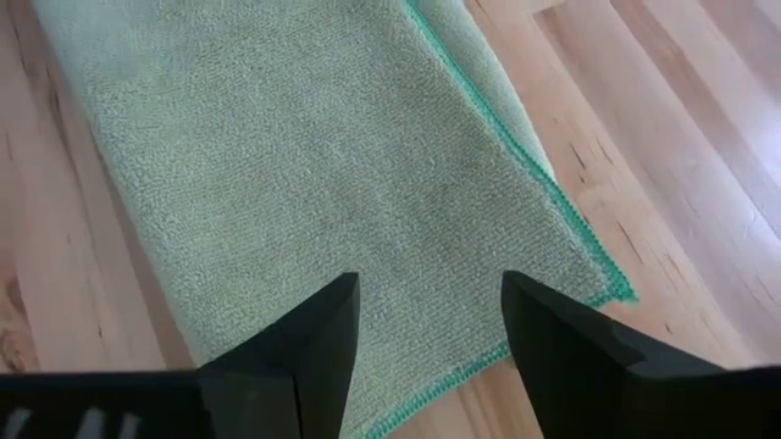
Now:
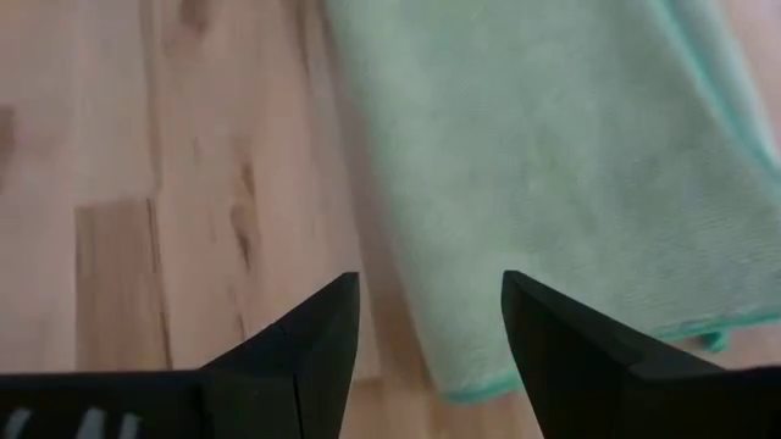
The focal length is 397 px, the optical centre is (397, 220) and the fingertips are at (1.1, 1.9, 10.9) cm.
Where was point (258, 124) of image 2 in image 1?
[19, 233]
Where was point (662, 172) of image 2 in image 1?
[451, 196]
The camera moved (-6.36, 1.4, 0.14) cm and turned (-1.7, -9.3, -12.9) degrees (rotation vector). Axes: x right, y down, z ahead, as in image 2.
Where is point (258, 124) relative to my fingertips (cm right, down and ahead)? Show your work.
Same point in image 1: (19, 233)
Lens distortion: small
Without the rotation = (19, 233) rotated by (1.7, 9.3, 12.9) degrees = (132, 153)
Disparity in x = 132 - 258 = -126 px
Pixels from centre = 132 - 397 = -265 px
Depth = (focal length * move right - pixels from centre * move ahead) / disparity = (397 * (-6.36) - (-265) * 0.14) / (-126) = (-2524.92 - (-37.1)) / (-126) = -2487.82 / (-126) = 19.7 cm
Right of the camera = (x - centre x) * depth / focal length = (258 - 397) * 19.7 / 397 = -6.9 cm
Down from the camera = (y - centre y) * depth / focal length = (124 - 220) * 19.7 / 397 = -4.8 cm
Offset = (right, down, depth) - fingertips = (-6.9, -4.8, 19.7) - (1.1, 1.9, 10.9) = (-8.0, -6.7, 8.8) cm
If I closed now, would that point be between the fingertips? no
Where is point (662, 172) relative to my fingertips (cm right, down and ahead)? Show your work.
Same point in image 1: (451, 196)
Lens distortion: small
Without the rotation = (451, 196) rotated by (1.7, 9.3, 12.9) degrees = (524, 204)
Disparity in x = 524 - 662 = -138 px
Pixels from centre = 524 - 397 = 127 px
Depth = (focal length * move right - pixels from centre * move ahead) / disparity = (397 * (-6.36) - 127 * 0.14) / (-138) = (-2524.92 - 17.78) / (-138) = -2542.7 / (-138) = 18.4 cm
Right of the camera = (x - centre x) * depth / focal length = (662 - 397) * 18.4 / 397 = 12.3 cm
Down from the camera = (y - centre y) * depth / focal length = (172 - 220) * 18.4 / 397 = -2.2 cm
Offset = (right, down, depth) - fingertips = (12.3, -2.2, 18.4) - (1.1, 1.9, 10.9) = (11.2, -4.1, 7.5) cm
If I closed now, would that point be between the fingertips? no
